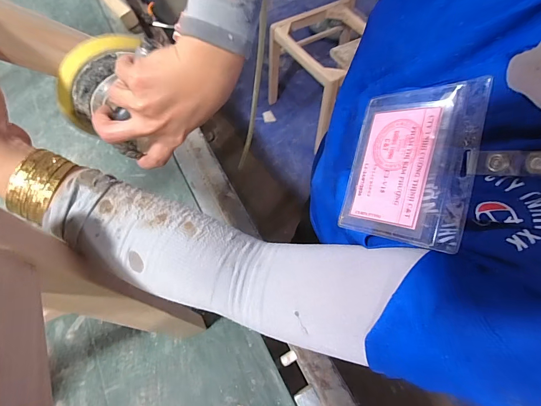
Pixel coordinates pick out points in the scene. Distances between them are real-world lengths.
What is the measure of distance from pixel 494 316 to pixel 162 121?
26.5cm

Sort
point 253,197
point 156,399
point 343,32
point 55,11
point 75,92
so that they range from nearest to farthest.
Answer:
point 75,92, point 156,399, point 55,11, point 253,197, point 343,32

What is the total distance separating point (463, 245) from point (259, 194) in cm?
138.0

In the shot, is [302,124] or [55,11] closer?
[55,11]

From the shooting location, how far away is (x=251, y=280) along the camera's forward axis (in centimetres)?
23.1

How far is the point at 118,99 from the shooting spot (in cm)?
27.9

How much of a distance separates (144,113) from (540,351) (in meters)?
0.29

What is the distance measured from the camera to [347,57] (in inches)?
36.34

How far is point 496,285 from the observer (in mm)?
159

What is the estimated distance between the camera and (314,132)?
172.4 centimetres

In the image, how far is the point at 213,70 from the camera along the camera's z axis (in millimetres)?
256

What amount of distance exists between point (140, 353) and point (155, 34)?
3.430 feet

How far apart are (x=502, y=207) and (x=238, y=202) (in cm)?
53.4

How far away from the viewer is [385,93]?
0.24 meters

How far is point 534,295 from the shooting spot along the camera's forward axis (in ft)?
0.48

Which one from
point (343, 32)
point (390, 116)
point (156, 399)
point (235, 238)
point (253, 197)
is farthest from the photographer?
point (343, 32)

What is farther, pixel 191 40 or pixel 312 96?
pixel 312 96

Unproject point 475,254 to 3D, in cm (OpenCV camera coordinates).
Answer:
(10.9, 2.7, 17.2)

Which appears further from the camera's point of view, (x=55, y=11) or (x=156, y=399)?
(x=55, y=11)

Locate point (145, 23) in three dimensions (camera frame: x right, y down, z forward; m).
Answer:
(-0.430, -0.617, 1.108)

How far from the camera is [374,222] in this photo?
220 mm

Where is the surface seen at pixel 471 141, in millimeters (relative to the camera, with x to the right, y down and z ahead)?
(113, -35, 182)

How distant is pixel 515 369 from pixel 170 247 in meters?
0.21
